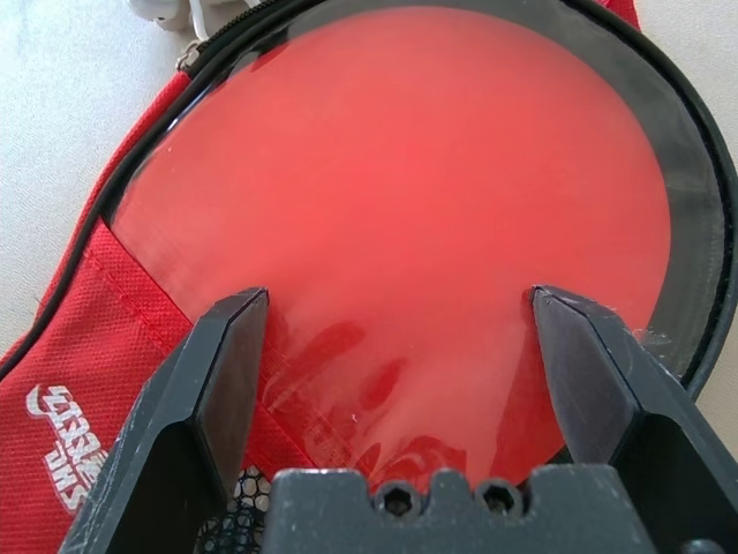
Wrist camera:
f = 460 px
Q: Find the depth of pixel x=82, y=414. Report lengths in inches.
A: 5 inches
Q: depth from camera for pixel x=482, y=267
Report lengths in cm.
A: 12 centimeters
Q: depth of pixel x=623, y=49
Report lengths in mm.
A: 139 millimeters
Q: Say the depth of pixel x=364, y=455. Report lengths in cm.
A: 11 centimeters
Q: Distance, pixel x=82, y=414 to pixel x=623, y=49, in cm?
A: 19 centimeters
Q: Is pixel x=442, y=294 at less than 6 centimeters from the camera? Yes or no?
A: no
